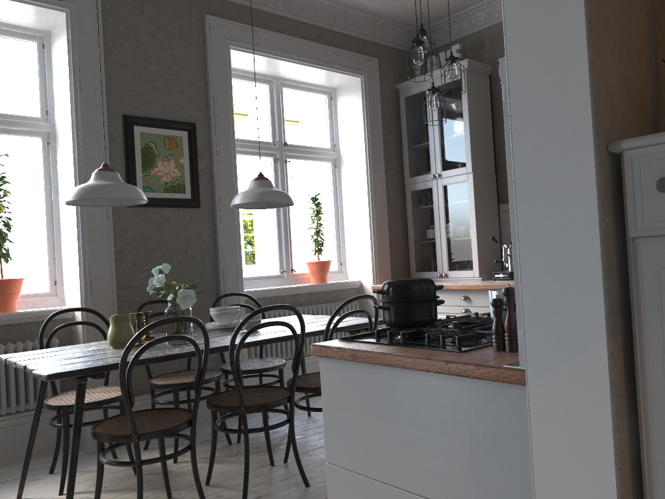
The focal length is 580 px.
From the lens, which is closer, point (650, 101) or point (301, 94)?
point (650, 101)

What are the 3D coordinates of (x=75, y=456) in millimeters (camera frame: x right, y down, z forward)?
(-1170, 859, 2389)

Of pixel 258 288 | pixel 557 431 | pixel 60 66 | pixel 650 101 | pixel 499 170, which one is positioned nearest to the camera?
pixel 557 431

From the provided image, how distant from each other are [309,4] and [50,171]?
8.12 feet

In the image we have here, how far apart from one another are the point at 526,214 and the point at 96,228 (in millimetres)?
3213

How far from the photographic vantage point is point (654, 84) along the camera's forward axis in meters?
1.22

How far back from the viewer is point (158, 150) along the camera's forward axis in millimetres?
3979

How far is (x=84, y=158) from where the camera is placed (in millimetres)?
3631

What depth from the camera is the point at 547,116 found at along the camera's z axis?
1102 mm

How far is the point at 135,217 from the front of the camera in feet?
12.7

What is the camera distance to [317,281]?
5.13 meters

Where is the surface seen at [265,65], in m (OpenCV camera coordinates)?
(-0.77, -1.54, 4.80)

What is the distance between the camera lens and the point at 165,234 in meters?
3.99

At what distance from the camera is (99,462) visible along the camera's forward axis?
2523mm

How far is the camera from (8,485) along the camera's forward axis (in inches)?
122

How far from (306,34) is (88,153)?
2.17 metres

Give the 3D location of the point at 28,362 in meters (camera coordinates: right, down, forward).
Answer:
(-1.48, 0.51, 2.59)

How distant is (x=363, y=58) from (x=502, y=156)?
156 centimetres

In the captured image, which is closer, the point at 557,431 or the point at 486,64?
the point at 557,431

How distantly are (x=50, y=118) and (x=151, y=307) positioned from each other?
1.44 meters

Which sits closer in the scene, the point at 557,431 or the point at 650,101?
the point at 557,431

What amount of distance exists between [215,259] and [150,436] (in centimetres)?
201

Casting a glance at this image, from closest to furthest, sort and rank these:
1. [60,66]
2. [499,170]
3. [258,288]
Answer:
[60,66] < [258,288] < [499,170]
